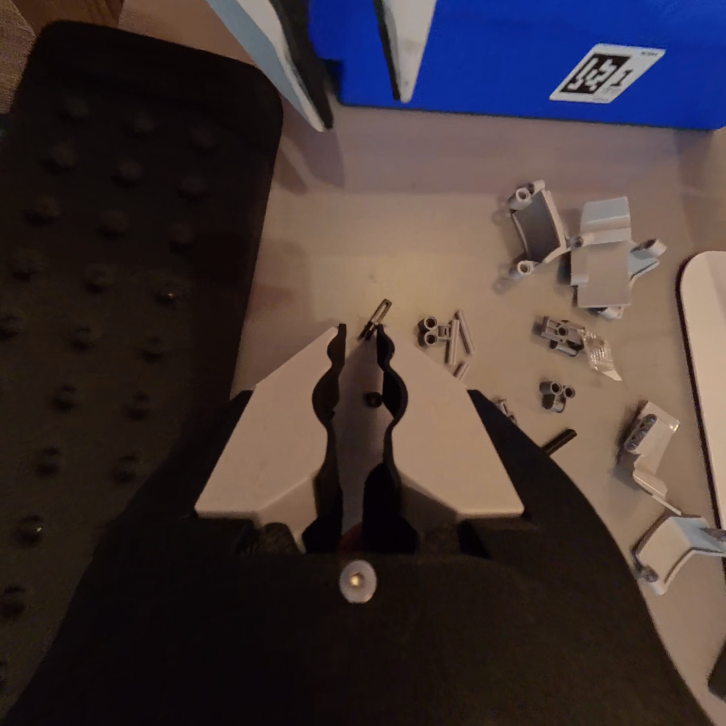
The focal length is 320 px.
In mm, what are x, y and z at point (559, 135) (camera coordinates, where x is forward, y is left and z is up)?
(196, -119, 140)

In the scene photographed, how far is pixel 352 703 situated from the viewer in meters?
0.039

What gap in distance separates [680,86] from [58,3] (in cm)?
62.9

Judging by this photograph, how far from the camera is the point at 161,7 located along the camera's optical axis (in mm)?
155

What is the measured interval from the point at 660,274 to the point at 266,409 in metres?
0.247

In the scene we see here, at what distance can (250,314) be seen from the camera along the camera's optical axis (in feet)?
0.489

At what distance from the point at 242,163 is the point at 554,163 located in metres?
0.180

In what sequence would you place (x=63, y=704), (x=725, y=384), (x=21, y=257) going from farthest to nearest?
(x=725, y=384), (x=21, y=257), (x=63, y=704)

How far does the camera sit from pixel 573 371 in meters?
0.180

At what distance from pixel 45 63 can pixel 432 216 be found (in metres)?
0.174

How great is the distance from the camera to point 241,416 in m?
0.085

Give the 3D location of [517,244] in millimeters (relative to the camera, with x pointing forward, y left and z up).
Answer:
(182, -87, 68)

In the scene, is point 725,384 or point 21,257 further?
point 725,384

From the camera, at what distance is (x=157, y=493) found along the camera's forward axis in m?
0.066

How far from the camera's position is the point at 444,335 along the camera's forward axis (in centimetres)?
16.1

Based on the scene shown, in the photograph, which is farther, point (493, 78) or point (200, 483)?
point (493, 78)

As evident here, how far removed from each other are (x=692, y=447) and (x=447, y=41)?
0.249m

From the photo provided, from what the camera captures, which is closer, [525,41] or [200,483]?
[200,483]

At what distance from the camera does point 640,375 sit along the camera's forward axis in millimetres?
189

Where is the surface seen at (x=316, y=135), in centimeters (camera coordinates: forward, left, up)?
(16.5, 2.4, 11.8)

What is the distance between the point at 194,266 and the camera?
12.6 cm

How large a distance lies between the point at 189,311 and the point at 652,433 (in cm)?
22.9

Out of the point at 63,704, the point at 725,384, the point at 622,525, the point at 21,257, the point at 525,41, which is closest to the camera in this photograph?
the point at 63,704
